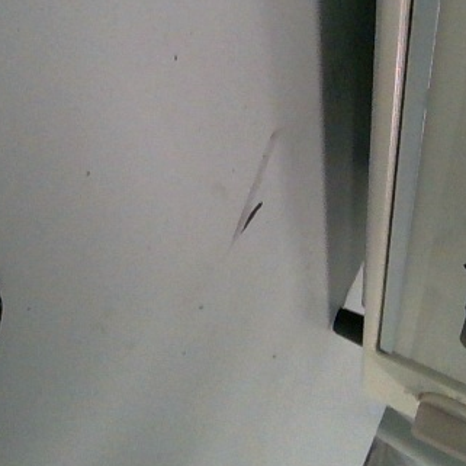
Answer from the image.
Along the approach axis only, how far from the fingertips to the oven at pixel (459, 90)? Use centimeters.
Estimated 7.6 cm.
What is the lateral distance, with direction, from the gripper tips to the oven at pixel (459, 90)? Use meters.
From here, 0.075 m to the right.
